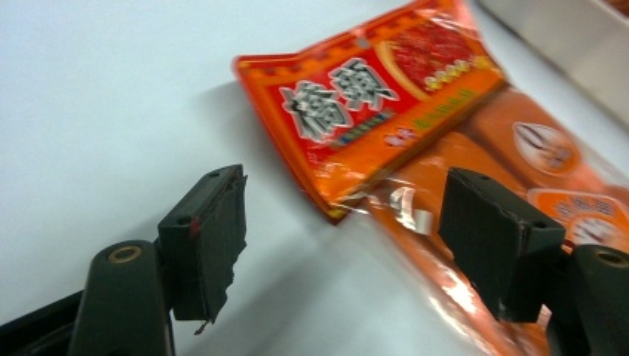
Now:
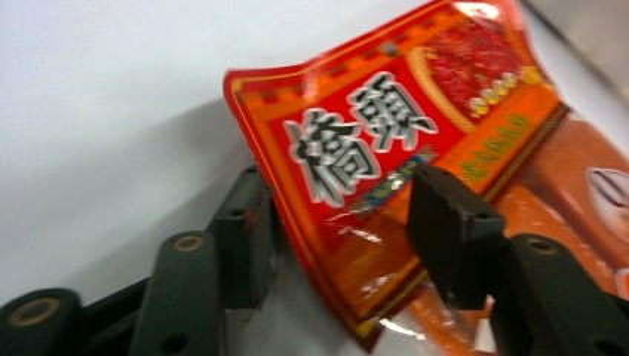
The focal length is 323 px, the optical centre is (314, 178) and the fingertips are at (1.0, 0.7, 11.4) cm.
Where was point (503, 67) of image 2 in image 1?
[456, 56]
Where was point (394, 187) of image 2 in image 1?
[362, 133]
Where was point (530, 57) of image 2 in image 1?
[482, 49]
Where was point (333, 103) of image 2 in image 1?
[317, 77]
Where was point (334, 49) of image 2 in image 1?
[320, 42]
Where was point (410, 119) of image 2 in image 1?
[376, 90]
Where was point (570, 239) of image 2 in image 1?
[493, 168]
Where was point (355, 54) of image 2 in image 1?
[335, 45]
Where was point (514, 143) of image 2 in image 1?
[458, 107]
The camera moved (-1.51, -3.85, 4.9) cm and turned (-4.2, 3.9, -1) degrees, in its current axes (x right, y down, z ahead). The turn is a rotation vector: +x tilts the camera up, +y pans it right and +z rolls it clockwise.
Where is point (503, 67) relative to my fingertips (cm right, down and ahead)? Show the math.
Same point in image 1: (456, 56)
Lens distortion: small
Corrected for the turn = (456, 56) rotated by (4.2, -3.9, 1) degrees = (437, 34)
Parallax in x = 437 - 503 = -66 px
Pixels from centre = 437 - 314 = 123 px
Depth = (focal length * move right - pixels from centre * move ahead) / parallax = (323 * (-1.51) - 123 * 4.9) / (-66) = (-487.73 - 602.7) / (-66) = -1090.43 / (-66) = 16.5 cm
Right of the camera = (x - centre x) * depth / focal length = (503 - 314) * 16.5 / 323 = 9.7 cm
Down from the camera = (y - centre y) * depth / focal length = (67 - 178) * 16.5 / 323 = -5.7 cm
Offset = (right, down, depth) - fingertips = (9.7, -5.7, 16.5) - (1.0, 0.7, 11.4) = (8.7, -6.4, 5.1) cm
Between the fingers? no
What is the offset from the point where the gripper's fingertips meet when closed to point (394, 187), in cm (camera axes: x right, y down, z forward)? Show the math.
Same point in image 1: (362, 133)
Lens distortion: small
Corrected for the turn = (362, 133) rotated by (4.2, -3.9, 1) degrees = (341, 110)
Parallax in y = 110 - 187 = -77 px
Pixels from centre = 110 - 178 = -68 px
Depth = (focal length * move down - pixels from centre * move ahead) / parallax = (323 * (-3.85) - (-68) * 4.9) / (-77) = (-1243.55 - (-333.2)) / (-77) = -910.35 / (-77) = 11.8 cm
Right of the camera = (x - centre x) * depth / focal length = (394 - 314) * 11.8 / 323 = 2.9 cm
Down from the camera = (y - centre y) * depth / focal length = (187 - 178) * 11.8 / 323 = 0.3 cm
Offset = (right, down, depth) - fingertips = (2.9, 0.3, 11.8) - (1.0, 0.7, 11.4) = (1.9, -0.4, 0.4) cm
Between the fingers? maybe
